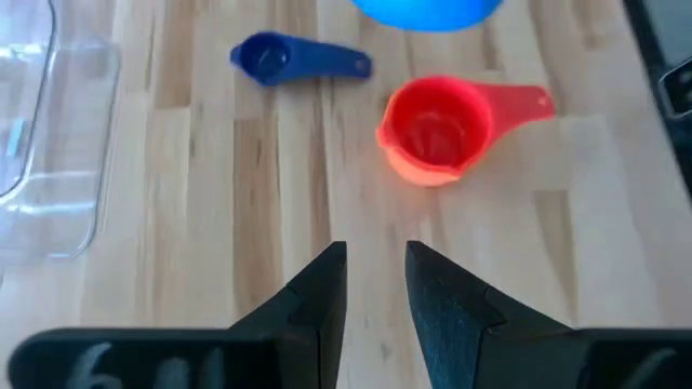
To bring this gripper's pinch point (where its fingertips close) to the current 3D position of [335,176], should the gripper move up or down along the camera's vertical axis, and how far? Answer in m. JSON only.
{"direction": "up", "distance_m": 0.038}

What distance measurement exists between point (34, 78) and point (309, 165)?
0.311m

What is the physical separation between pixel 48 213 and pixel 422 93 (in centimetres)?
36.1

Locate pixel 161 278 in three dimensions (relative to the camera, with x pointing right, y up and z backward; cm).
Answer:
(-16.5, -7.1, -30.8)

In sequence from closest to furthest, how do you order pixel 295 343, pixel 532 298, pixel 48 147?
pixel 295 343 < pixel 532 298 < pixel 48 147

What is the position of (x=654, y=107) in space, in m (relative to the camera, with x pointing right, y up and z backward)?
(0.292, 0.086, -0.330)

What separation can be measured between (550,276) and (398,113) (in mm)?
188

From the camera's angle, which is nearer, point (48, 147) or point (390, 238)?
point (390, 238)

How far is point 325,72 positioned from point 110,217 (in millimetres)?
243

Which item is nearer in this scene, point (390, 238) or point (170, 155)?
point (390, 238)

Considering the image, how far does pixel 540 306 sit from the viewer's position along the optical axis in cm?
28.9

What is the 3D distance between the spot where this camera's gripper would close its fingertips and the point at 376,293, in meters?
0.198

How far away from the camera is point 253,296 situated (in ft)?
0.985

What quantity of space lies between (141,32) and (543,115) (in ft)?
1.344

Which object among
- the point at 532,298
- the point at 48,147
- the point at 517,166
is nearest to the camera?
the point at 532,298

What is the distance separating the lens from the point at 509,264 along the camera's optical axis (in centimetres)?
29.9

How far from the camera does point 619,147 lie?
0.321 m

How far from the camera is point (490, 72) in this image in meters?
0.346

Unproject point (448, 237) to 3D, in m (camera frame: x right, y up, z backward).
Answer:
(0.087, -0.035, -0.307)

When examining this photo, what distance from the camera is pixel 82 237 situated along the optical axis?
0.320m

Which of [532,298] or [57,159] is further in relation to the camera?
[57,159]

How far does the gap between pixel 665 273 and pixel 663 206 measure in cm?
5.9

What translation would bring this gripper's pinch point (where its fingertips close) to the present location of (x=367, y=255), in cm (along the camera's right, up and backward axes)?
(0.6, -3.2, -19.6)

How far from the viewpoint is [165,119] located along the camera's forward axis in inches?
13.66

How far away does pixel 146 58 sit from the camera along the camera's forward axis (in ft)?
1.202

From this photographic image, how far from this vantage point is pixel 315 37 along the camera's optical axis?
0.365 meters

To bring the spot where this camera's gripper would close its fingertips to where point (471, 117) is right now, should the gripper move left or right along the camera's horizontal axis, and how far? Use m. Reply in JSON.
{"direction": "right", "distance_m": 0.093}
